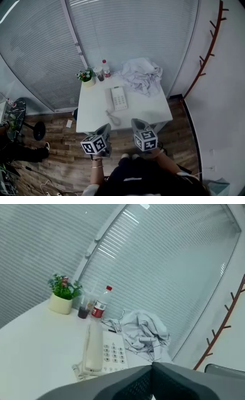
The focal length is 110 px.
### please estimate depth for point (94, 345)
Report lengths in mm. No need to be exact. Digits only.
331

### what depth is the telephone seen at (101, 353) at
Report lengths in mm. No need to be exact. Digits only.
321

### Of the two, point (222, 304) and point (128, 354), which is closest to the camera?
point (128, 354)

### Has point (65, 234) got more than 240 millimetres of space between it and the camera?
Yep

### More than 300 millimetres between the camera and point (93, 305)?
Yep

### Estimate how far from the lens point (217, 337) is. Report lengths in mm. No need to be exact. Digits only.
662

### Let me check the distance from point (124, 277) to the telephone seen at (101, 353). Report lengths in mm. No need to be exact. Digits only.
504

